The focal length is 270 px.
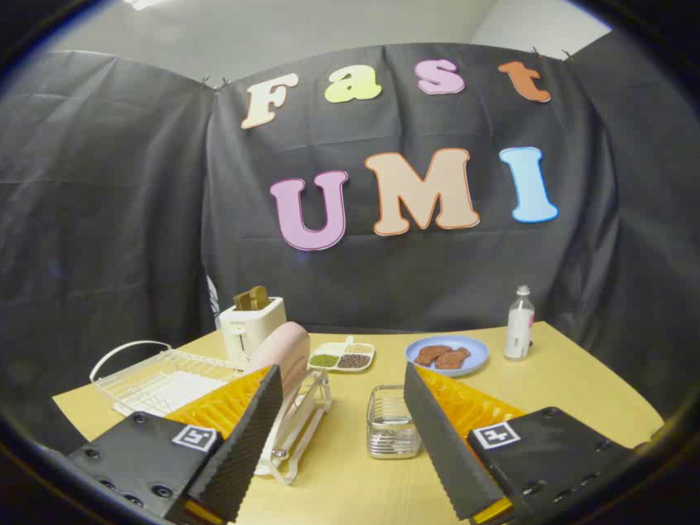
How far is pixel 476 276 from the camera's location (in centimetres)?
82.7

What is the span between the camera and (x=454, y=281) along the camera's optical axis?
853 mm

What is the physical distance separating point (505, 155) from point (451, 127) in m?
0.224

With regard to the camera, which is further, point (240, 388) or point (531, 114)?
point (531, 114)

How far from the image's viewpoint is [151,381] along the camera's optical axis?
43.3 centimetres

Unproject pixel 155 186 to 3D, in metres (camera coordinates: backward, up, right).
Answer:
(-0.803, 0.338, -0.752)

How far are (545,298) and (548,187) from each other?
433 mm

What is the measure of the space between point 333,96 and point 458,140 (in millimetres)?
538

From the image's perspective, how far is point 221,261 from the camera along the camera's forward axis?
1.034m

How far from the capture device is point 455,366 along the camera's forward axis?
1.695 feet

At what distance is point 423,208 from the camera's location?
0.863 m

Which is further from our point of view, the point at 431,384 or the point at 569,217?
the point at 569,217

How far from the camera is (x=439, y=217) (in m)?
0.852

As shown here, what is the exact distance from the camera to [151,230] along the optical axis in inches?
31.58

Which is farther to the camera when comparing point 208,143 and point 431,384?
point 208,143

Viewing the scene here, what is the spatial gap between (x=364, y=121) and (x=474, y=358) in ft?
3.160

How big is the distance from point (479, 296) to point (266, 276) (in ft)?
2.611

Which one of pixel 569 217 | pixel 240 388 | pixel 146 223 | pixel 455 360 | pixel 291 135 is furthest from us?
pixel 291 135

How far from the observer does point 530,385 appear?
394mm

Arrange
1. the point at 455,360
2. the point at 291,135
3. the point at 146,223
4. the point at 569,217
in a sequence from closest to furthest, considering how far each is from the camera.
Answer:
the point at 455,360 < the point at 569,217 < the point at 146,223 < the point at 291,135

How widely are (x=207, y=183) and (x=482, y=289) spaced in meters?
1.200

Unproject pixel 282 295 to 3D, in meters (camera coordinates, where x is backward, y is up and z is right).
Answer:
(-1.028, -0.148, -0.267)

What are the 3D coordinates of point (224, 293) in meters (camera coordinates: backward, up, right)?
(-1.052, -0.151, -0.533)
